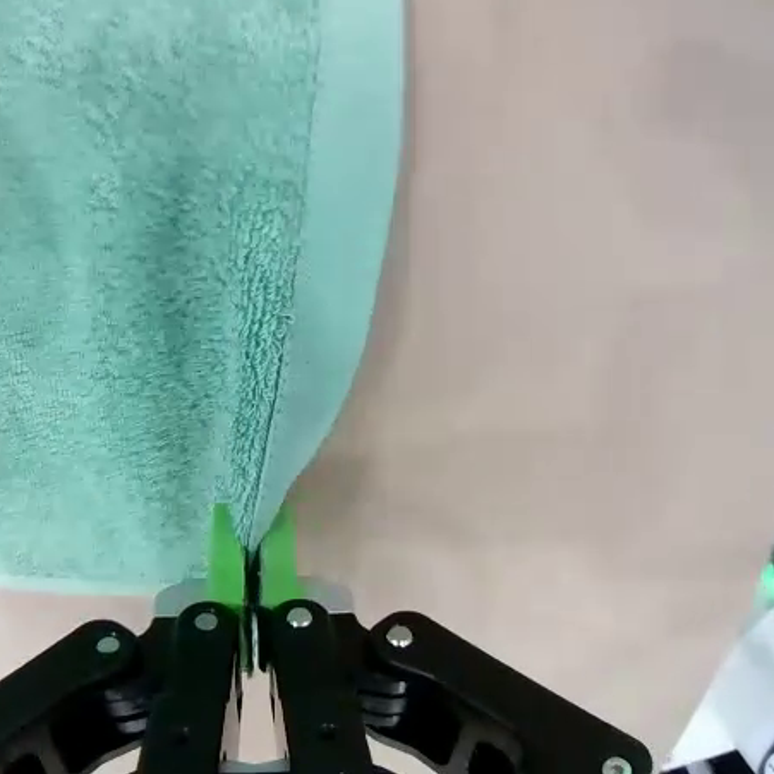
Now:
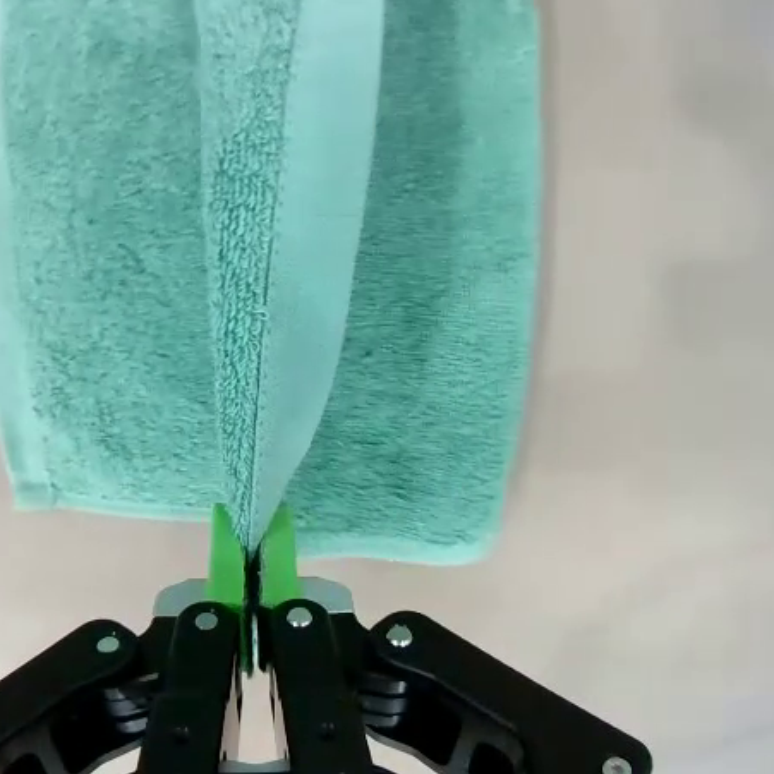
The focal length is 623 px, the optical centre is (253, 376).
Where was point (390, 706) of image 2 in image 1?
on the gripper
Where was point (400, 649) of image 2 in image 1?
on the gripper
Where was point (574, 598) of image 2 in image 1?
hidden
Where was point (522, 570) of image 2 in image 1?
out of view
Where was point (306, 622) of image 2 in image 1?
on the gripper
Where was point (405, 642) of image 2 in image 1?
on the gripper
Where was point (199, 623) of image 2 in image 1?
on the gripper
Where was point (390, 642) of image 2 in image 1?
on the gripper
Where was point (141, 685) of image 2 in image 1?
on the gripper
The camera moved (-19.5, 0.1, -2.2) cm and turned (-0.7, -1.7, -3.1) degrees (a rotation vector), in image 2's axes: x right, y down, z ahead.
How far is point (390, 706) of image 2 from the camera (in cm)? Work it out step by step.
In image 1: it moves with the camera, so can't triangulate
Estimated depth ≈ 9.6 cm
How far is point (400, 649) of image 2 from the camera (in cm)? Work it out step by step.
In image 1: it moves with the camera, so can't triangulate
Estimated depth ≈ 9.6 cm
